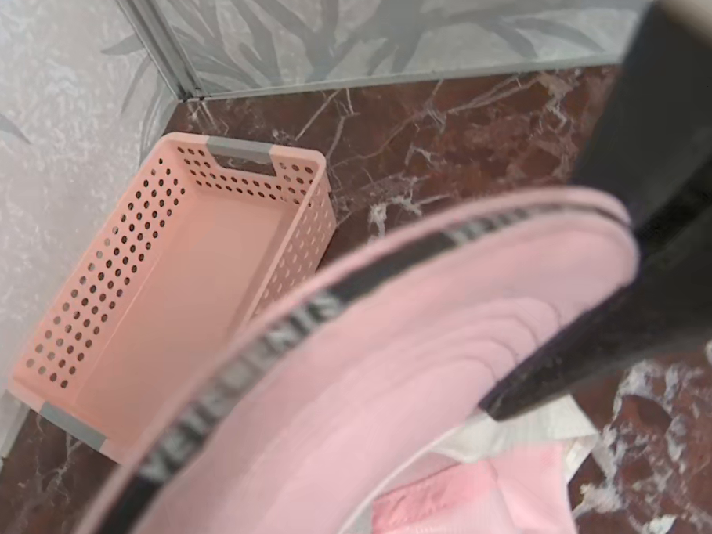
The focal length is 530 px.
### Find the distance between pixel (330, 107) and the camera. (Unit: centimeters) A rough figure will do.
Roughly 64 centimeters

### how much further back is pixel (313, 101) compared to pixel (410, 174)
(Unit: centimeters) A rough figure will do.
Roughly 9 centimeters

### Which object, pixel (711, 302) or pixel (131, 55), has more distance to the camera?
Pixel (131, 55)

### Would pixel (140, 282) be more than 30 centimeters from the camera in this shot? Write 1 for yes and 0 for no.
1

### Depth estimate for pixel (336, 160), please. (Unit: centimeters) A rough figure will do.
Roughly 59 centimeters

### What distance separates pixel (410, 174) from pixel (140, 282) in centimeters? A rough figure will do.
Roughly 31 centimeters

